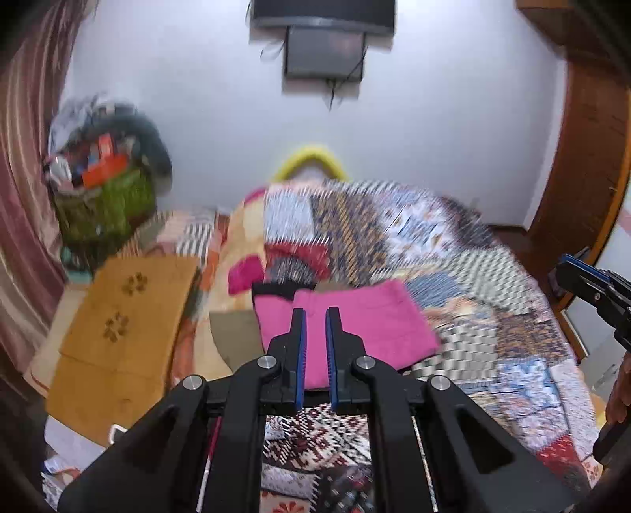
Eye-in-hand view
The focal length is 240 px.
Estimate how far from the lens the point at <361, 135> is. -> 49.7 in
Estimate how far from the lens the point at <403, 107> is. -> 45.6 in
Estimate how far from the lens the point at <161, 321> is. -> 16.4 in
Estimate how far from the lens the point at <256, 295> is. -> 17.2 in
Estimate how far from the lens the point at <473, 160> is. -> 54.5 in
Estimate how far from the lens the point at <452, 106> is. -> 45.0 in
